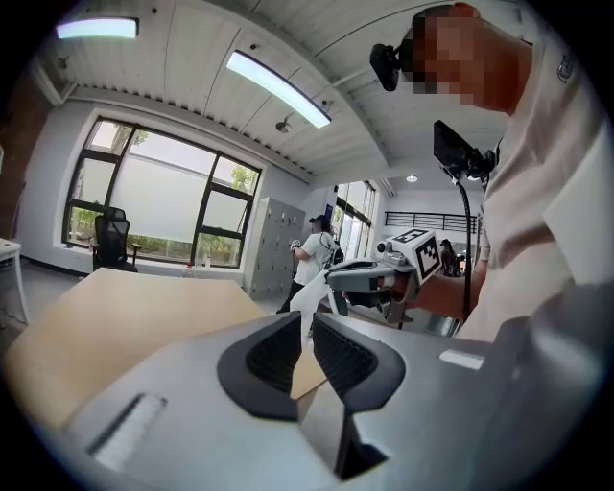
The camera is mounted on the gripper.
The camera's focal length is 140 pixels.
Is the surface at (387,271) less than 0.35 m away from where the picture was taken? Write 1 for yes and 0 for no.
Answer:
1
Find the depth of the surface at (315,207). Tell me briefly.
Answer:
Somewhere near 4.05 m.
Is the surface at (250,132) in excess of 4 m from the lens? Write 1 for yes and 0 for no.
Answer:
0
